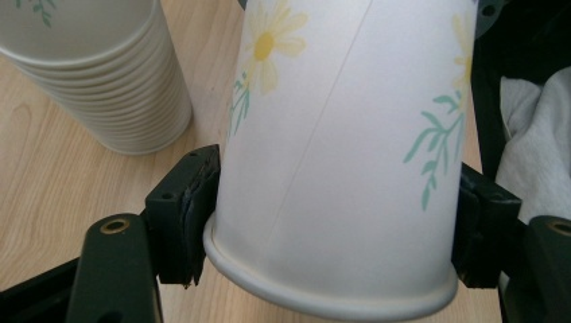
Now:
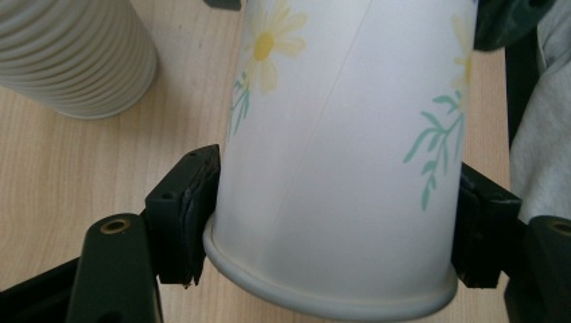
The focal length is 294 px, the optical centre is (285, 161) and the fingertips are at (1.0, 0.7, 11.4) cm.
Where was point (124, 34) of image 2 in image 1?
[169, 84]
